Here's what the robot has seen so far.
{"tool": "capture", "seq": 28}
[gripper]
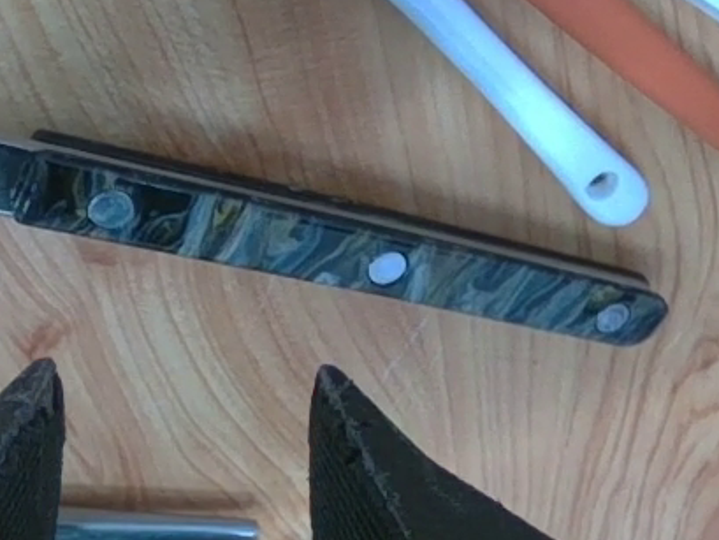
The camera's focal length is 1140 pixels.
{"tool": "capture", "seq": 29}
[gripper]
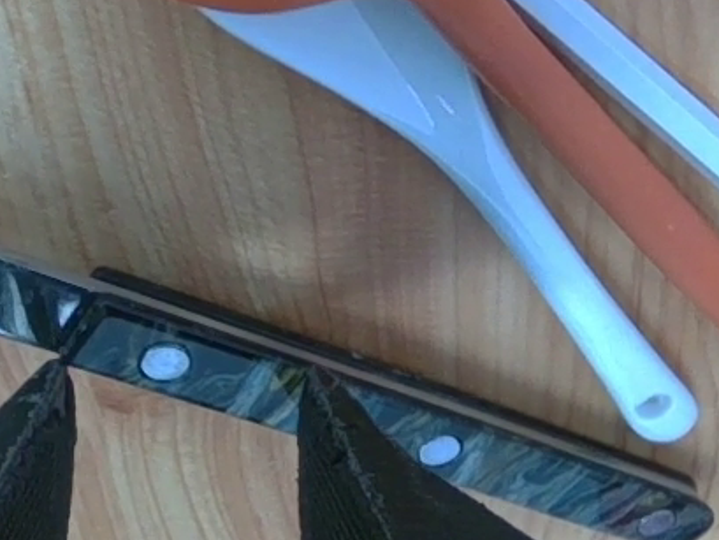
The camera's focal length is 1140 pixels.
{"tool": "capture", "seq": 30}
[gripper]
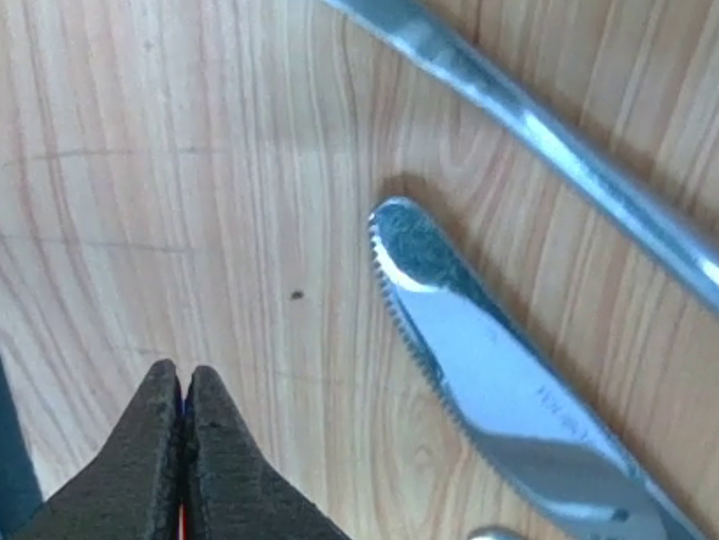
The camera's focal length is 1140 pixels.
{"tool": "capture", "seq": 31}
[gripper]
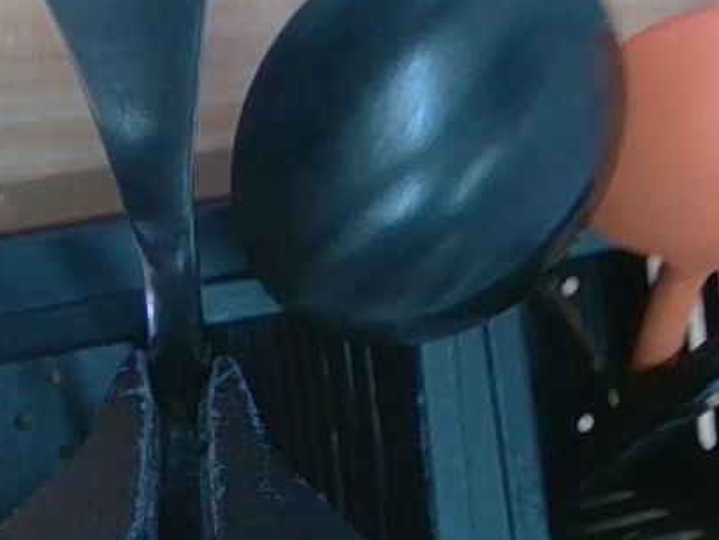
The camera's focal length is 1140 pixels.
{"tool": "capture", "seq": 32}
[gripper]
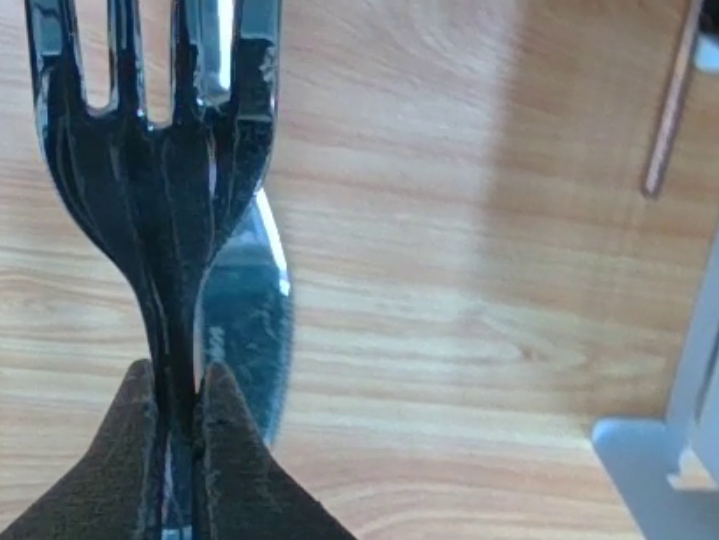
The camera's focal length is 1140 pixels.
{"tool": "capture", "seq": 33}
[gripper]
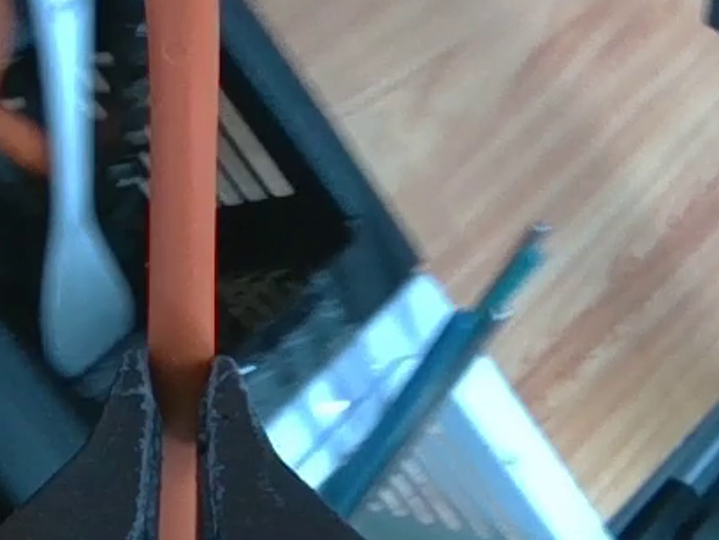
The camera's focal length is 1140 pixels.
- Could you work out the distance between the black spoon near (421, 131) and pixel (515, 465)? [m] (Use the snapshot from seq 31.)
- 0.068 m
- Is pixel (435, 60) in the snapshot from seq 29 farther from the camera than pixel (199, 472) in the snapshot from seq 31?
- Yep
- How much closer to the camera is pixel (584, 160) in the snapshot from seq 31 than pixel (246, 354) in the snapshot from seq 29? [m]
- 0.025 m
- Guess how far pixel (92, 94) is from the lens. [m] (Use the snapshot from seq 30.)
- 0.169 m
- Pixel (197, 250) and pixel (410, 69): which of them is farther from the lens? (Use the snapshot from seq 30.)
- Pixel (197, 250)
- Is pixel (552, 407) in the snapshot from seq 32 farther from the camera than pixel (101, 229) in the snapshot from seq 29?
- Yep
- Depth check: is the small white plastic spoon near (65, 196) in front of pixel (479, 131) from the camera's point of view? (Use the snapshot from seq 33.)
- Yep
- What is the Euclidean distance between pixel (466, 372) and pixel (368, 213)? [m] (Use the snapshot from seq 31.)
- 0.050 m
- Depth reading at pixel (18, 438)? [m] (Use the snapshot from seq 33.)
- 0.208 m
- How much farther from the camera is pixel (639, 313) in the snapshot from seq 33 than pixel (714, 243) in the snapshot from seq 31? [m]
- 0.322 m
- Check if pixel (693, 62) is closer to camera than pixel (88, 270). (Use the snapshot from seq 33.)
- Nope
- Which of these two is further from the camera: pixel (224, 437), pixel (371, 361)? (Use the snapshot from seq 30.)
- Pixel (371, 361)
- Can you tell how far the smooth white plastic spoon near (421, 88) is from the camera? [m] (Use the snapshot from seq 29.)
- 0.132 m
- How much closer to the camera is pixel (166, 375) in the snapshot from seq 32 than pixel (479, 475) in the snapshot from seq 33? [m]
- 0.145 m
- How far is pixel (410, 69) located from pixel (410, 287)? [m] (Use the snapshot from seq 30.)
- 0.038 m
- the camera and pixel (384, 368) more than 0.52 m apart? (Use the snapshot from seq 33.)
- Nope
